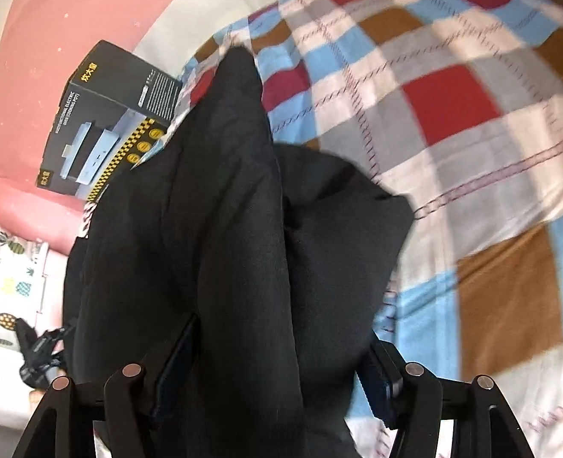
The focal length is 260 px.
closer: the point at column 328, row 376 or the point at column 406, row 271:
the point at column 328, row 376
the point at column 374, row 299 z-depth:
0.106 m
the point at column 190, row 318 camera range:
0.103 m
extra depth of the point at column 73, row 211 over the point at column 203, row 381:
0.901 m
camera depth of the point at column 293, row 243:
0.111 m
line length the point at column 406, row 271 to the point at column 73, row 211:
1.385 m
